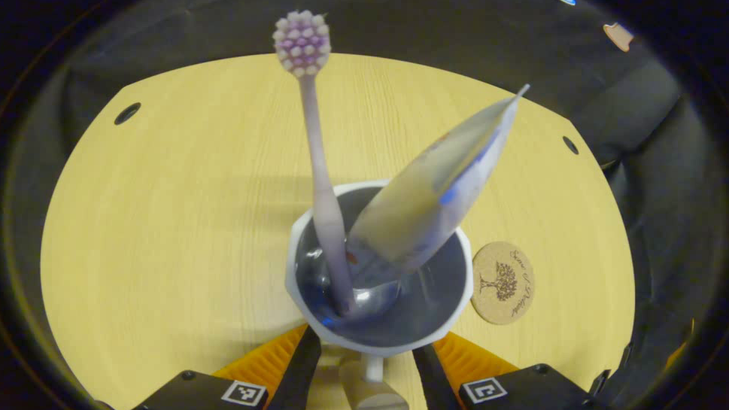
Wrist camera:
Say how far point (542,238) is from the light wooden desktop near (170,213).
Roughly 432mm

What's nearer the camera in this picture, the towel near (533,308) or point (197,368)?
No towel in view, so I can't say.

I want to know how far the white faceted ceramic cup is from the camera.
Roughly 87mm

